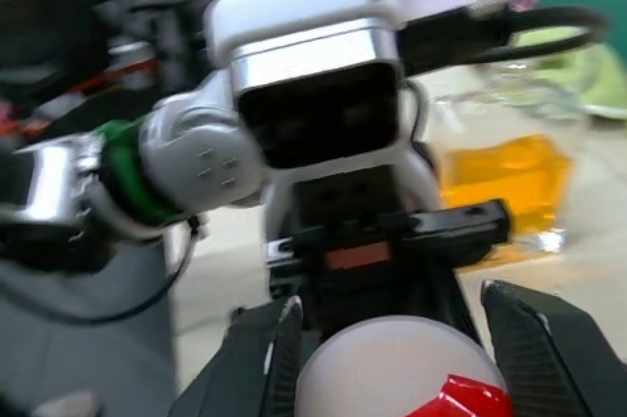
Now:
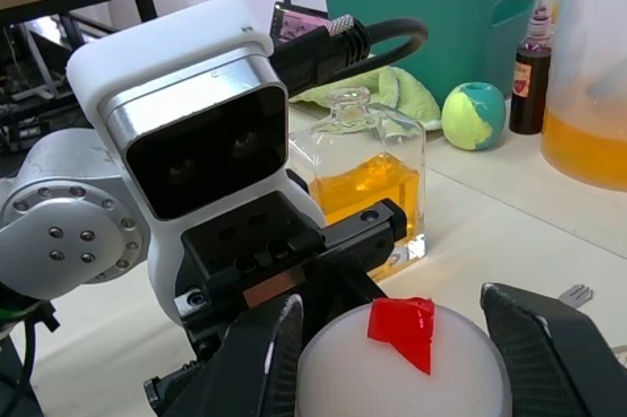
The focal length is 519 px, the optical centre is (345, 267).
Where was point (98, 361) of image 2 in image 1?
[227, 267]
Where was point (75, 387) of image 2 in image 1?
[203, 284]
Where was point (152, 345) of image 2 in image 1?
hidden
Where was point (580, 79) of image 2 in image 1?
out of view
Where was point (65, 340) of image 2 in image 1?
[207, 242]
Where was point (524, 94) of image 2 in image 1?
out of view
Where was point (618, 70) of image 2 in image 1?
out of view
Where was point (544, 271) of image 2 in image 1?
out of view
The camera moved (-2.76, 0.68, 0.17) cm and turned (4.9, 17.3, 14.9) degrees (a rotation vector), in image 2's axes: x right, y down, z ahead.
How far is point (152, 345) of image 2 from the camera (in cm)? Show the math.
Match in image 1: hidden, so can't triangulate
Estimated depth ≈ 35.6 cm
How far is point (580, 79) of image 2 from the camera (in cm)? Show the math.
Match in image 1: out of view, so can't triangulate
Estimated depth ≈ 44.1 cm
